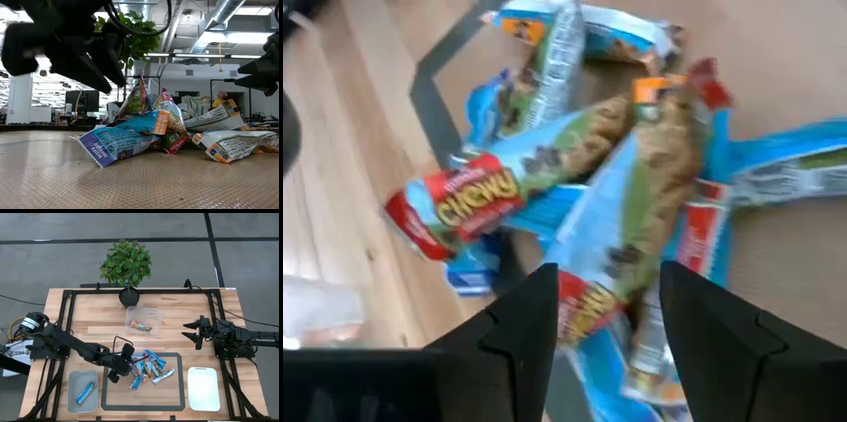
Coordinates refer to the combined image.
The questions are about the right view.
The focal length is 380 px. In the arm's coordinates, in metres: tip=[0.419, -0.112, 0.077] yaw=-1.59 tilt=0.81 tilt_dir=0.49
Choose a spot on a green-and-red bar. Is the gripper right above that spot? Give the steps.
Green-and-red bar: at (651, 187)
Going straight down, the gripper lands at: (677, 306)
Error right in the image ≈ 0.009 m, after correcting for the viewing angle (in raw pixels, the point is left of the landing spot)
Error up in the image ≈ 0.032 m
Image right, in the arm's axes = (cos(yaw), sin(yaw)) = (cos(-1.59), sin(-1.59)) = (-0.019, -1.000)
Image up, in the arm's axes = (-sin(yaw), cos(yaw)) = (1.000, -0.019)
Move = error right · image right + error up · image up = 0.009 · (-0.019, -1.000) + 0.032 · (1.000, -0.019) = (0.032, -0.010) m
Target = tip + move = (0.419, -0.112) + (0.032, -0.010) = (0.451, -0.122) m
Length of the move = √(0.032² + (-0.010)²) = 0.034 m
Lined up (within 0.02 m)? 0.034 ≥ 0.02, so no
